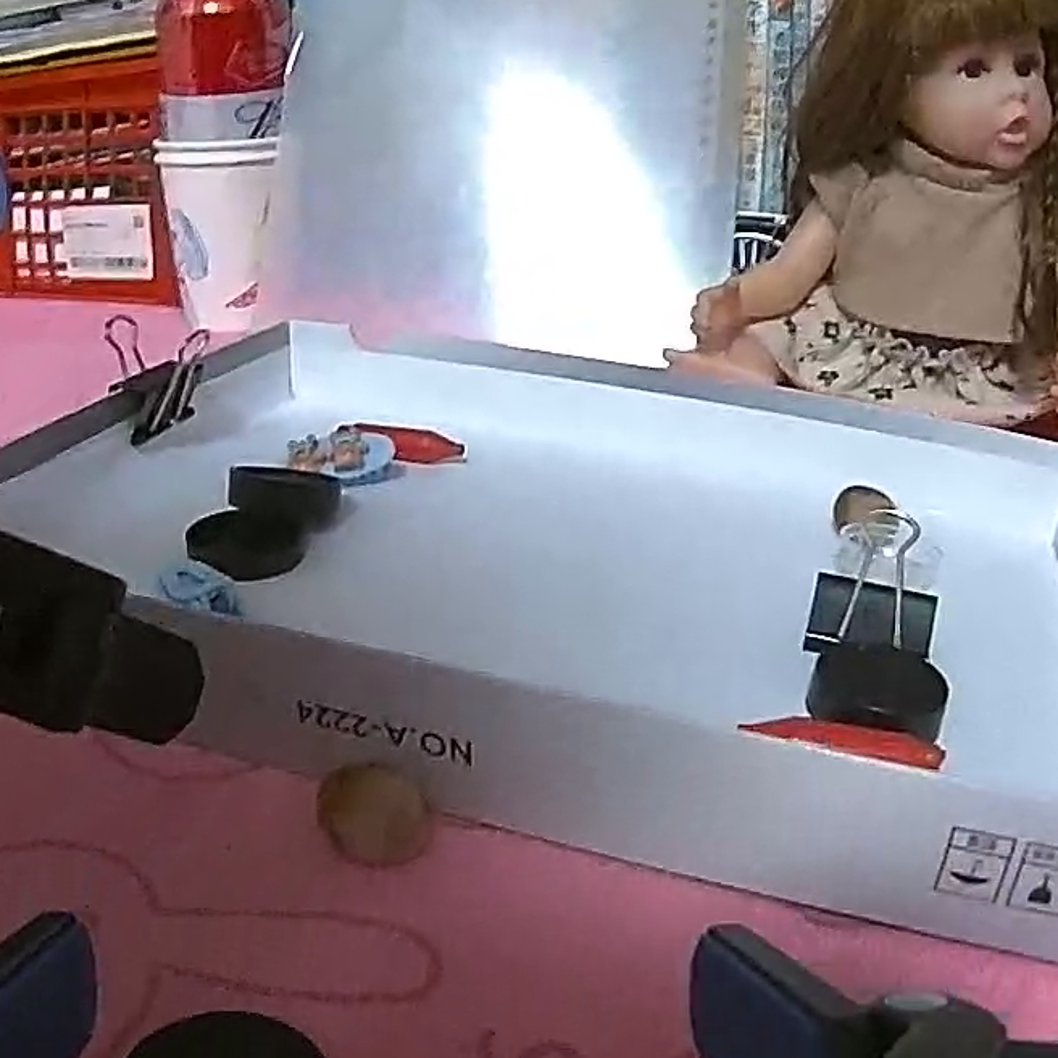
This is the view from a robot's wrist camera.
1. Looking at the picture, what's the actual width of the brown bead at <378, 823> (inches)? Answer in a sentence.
It's about 0.9 in across.
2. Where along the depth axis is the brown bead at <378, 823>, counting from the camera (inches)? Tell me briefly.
9.0 in from the camera.
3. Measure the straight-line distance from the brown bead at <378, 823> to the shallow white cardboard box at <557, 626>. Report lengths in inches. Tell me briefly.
approx 4.1 in
